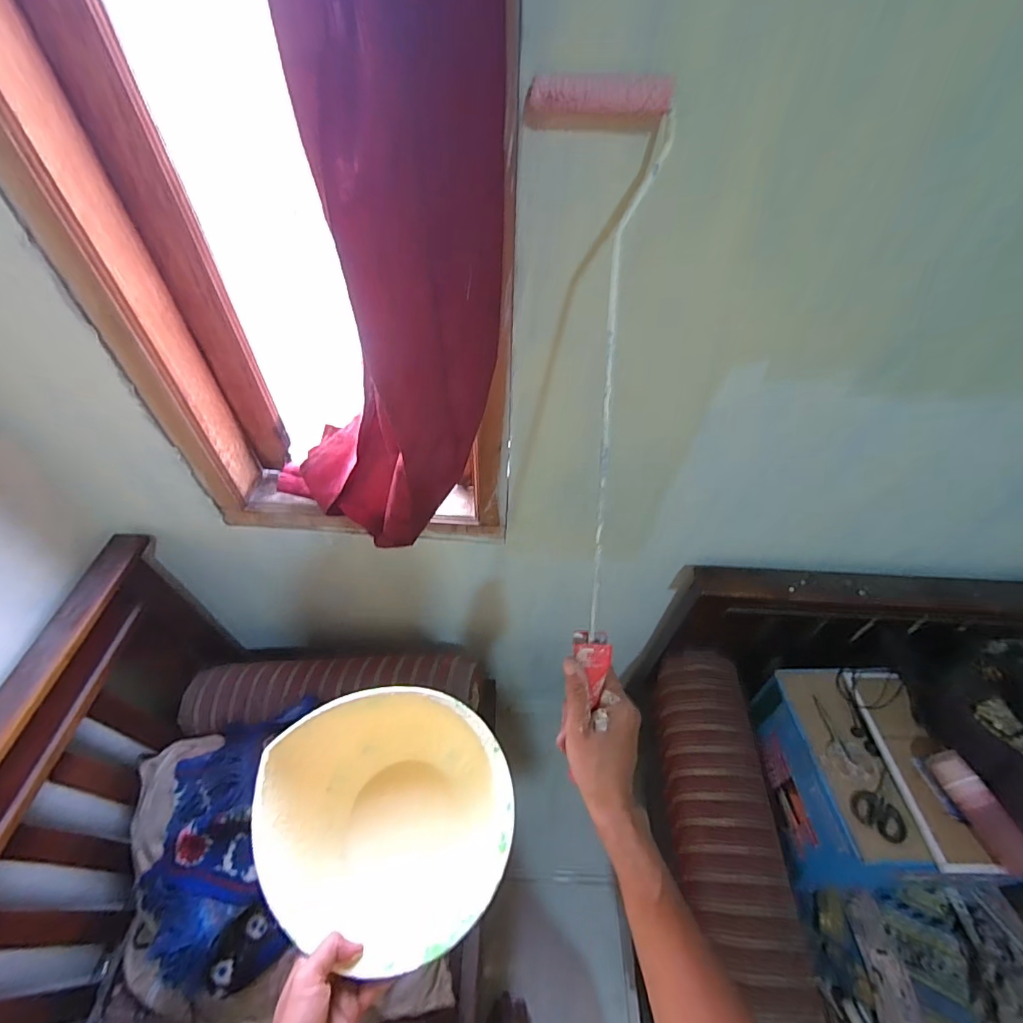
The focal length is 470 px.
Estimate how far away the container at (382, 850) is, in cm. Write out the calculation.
Endpoints: (385, 686), (385, 980)
Actual span ≈ 30.1 cm
Span in the image = 980 - 686 = 294 px
Depth = focal length * actual span / span in the image = 470 * 30.1 / 294 = 48.1 cm
